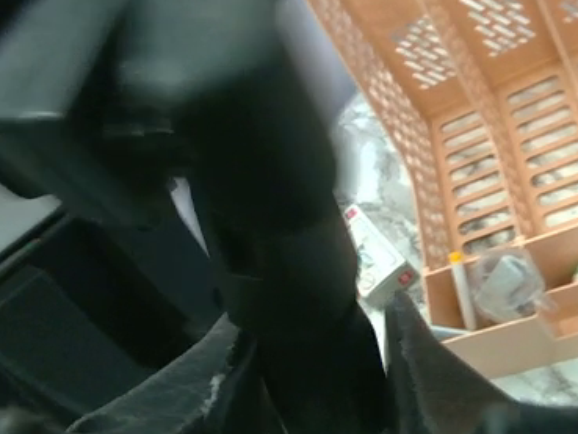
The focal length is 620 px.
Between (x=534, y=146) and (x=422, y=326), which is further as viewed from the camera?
(x=534, y=146)

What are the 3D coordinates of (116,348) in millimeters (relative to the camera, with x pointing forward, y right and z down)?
(167, -45, 35)

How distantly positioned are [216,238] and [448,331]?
392 millimetres

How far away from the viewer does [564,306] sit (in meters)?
0.453

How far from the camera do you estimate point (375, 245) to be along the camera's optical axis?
613 millimetres

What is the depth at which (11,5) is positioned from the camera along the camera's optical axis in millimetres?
75

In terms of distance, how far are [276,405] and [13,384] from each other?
3.29 inches

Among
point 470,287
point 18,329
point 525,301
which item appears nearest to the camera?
point 18,329

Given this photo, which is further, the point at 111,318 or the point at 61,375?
the point at 111,318

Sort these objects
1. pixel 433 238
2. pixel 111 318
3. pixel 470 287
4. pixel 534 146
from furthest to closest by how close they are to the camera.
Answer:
1. pixel 534 146
2. pixel 433 238
3. pixel 470 287
4. pixel 111 318

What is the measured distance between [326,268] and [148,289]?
9.2 centimetres

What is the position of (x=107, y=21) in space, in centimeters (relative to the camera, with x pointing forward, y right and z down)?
(6.5, -1.8, -2.0)

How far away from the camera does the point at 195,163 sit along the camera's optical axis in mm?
73

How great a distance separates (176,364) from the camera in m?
0.099

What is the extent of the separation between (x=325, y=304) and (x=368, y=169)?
636mm

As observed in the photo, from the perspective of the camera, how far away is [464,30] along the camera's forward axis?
0.601 m

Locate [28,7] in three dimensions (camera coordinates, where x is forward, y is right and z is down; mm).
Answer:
(73, -29, -24)

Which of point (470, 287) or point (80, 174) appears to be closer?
point (80, 174)

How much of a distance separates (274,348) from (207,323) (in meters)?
0.075

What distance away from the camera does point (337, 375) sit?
11.2 centimetres

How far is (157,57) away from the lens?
0.210ft

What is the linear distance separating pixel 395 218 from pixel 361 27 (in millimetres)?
203

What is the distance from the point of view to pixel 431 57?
62.8 centimetres
